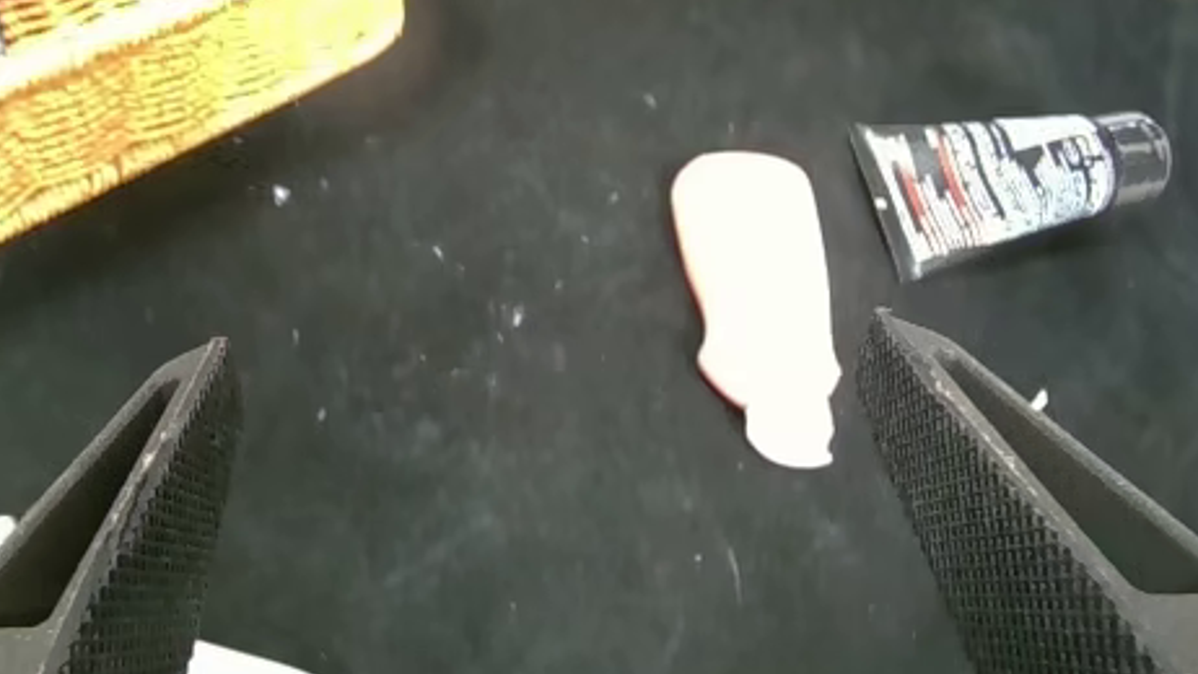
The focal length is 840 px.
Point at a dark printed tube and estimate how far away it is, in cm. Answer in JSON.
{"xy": [978, 182], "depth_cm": 35.3}
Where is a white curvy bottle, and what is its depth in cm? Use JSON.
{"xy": [742, 195], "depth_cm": 30.4}
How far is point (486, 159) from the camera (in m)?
0.31
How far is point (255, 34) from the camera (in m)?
0.25
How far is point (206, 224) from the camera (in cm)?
26.9
